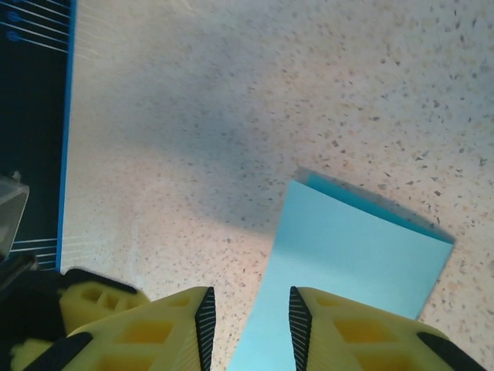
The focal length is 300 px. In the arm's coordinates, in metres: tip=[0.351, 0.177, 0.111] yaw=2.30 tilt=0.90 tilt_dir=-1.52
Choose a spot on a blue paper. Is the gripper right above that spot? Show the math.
Blue paper: at (333, 247)
Where the gripper would land: (384, 256)
Gap right in the picture ≈ -0.031 m
Gap up in the picture ≈ 0.002 m
Picture right, in the arm's axes = (cos(yaw), sin(yaw)) = (cos(2.30), sin(2.30)) = (-0.666, 0.746)
Picture up, in the arm's axes = (-sin(yaw), cos(yaw)) = (-0.746, -0.666)
Move = gap right · picture right + gap up · picture up = -0.031 · (-0.666, 0.746) + 0.002 · (-0.746, -0.666) = (0.019, -0.024) m
New position = tip + move = (0.351, 0.177) + (0.019, -0.024) = (0.370, 0.153) m
Distance to move = √(0.019² + (-0.024)²) = 0.031 m
Lined up (within 0.02 m)? 0.031 ≥ 0.02, so no
